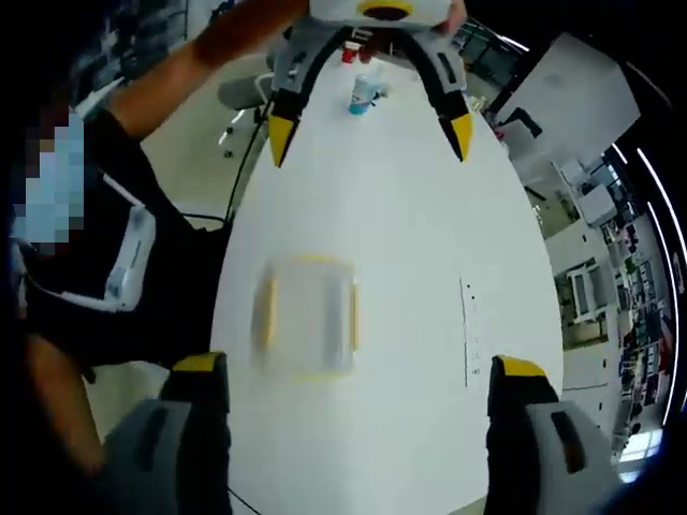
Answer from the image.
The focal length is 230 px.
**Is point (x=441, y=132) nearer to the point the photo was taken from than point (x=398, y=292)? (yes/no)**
no

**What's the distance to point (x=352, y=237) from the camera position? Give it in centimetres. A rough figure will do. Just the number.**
52

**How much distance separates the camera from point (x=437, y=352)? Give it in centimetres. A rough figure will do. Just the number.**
46

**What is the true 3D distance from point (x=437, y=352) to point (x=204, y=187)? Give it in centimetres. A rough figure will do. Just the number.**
161

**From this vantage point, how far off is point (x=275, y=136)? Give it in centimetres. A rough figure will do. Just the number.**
15

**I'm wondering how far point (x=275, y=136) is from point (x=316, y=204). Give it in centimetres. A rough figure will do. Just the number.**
38

